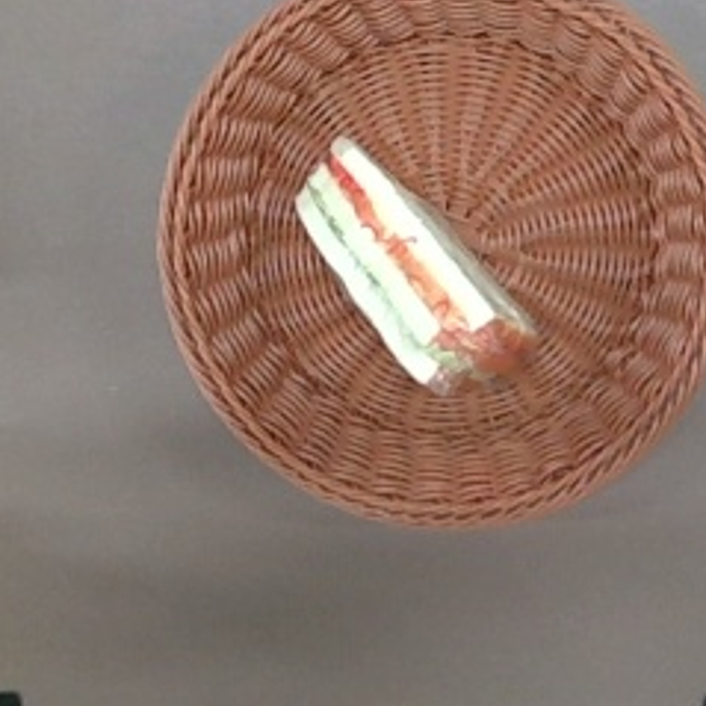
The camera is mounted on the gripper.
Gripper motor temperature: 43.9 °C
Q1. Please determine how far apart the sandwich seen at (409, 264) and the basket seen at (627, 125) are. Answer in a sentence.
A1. From the sandwich seen at (409, 264) to the basket seen at (627, 125) it is 15.0cm.

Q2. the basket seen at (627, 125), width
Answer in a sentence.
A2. The physical width of the basket seen at (627, 125) comes out to 29.0cm.

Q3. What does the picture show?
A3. It shows a sandwich lying in a round, reddish-brown wicker basket on a grey surface.

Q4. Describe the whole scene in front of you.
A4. A round, reddish-brown woven basket sits on a plain grey surface, seen from above. Inside it is a single sandwich with white bread and red and green fillings. The rest of the surface around the basket is mostly bare.

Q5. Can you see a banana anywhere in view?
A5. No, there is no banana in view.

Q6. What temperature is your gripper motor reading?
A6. My gripper motor is reading 43.9 °C.

